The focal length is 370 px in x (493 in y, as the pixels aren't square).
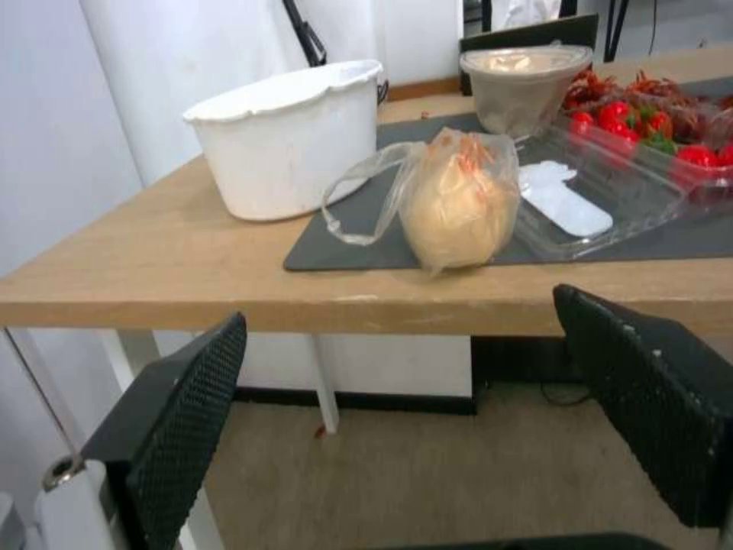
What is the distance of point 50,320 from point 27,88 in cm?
69.5

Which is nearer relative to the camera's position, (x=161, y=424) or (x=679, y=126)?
(x=161, y=424)

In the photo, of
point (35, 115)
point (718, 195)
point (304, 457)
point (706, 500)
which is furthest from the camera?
point (304, 457)

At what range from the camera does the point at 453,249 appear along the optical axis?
0.248m

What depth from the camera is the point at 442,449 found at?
3.299 feet

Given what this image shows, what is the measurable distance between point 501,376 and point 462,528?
1.372ft

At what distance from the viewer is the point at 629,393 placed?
8.5 cm

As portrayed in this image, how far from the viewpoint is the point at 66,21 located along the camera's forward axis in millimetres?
877

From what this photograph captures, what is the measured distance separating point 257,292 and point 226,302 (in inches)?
1.04

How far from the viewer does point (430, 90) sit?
77.7 cm

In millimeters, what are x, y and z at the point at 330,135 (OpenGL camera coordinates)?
(-35, 107, -367)

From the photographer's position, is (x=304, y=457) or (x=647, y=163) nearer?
(x=647, y=163)

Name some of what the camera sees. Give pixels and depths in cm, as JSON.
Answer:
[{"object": "bun", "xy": [458, 207], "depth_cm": 24.2}]

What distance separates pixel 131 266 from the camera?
1.268ft

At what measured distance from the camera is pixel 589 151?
0.331 meters

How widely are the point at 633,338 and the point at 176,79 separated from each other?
111.6 centimetres

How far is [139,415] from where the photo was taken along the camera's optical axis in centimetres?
7.6

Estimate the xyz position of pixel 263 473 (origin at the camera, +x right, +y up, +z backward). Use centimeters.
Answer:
(-29.0, -41.3, -104.4)
